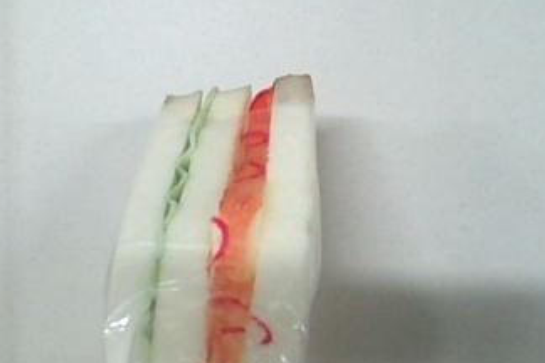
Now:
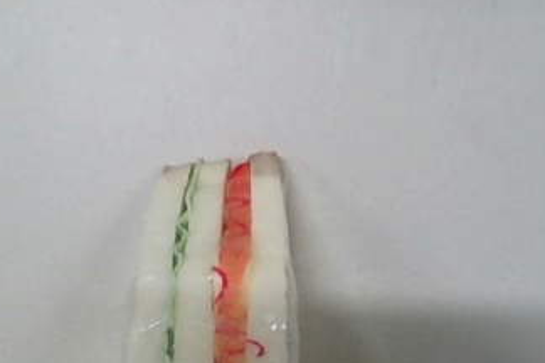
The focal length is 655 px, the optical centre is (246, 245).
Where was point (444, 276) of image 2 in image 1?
out of view
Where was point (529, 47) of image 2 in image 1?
out of view
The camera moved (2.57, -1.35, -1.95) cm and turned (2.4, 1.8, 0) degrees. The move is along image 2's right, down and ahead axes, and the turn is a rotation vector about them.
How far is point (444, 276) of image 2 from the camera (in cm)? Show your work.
Same point in image 1: out of view, so can't triangulate
Depth ≈ 25.1 cm
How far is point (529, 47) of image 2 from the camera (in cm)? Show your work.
Same point in image 1: out of view, so can't triangulate
Depth ≈ 24.2 cm
